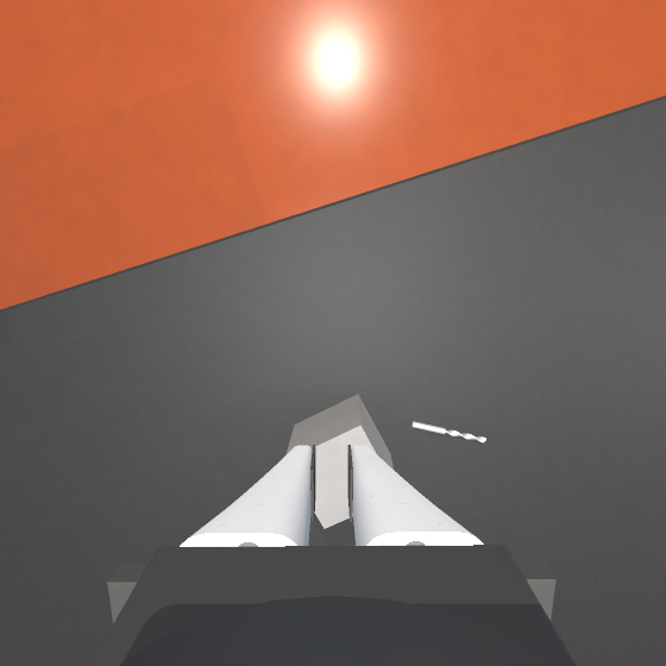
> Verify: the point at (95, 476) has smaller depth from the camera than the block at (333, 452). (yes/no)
no
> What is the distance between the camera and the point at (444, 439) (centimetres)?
The camera is 29.4 centimetres from the point at (444, 439).
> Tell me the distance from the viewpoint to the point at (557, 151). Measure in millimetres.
252 millimetres or so.
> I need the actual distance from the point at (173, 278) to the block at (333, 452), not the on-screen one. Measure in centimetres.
About 15.8 centimetres apart.
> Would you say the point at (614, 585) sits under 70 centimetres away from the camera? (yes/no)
yes
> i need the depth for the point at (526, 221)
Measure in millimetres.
The point at (526, 221) sits about 261 millimetres away.
